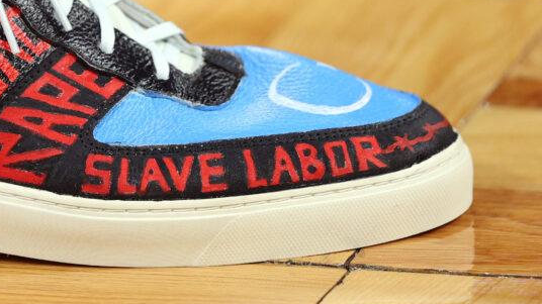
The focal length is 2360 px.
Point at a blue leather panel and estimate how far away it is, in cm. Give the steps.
Pixel: (258, 105)
Edge pixels: (95, 127), (419, 98)
Size in the image = sqrt((419 - 95)^2 + (127 - 98)^2) = 325 px
True size: about 12.2 cm
Distance from the camera = focal length * true size / size in the image = 2360 * 12.2 / 325 = 88.6 cm
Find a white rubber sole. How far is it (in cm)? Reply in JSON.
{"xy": [6, 206], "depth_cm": 87.4}
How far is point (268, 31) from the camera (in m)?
1.116
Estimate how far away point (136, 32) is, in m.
0.901
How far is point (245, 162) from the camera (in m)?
0.874
